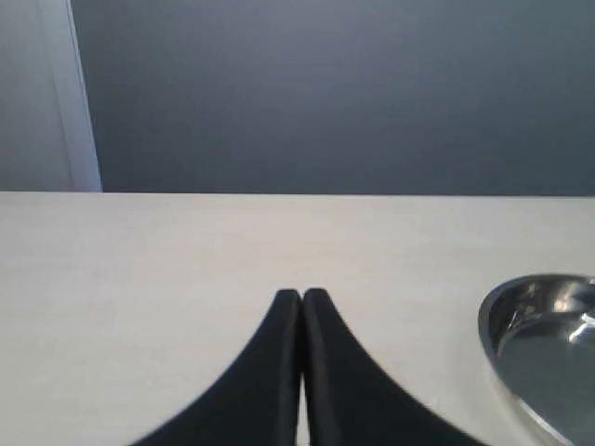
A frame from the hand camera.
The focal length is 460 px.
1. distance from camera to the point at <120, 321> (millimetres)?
Approximately 434 millimetres
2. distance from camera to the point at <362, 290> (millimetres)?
Approximately 493 millimetres
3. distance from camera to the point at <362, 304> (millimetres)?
Approximately 471 millimetres
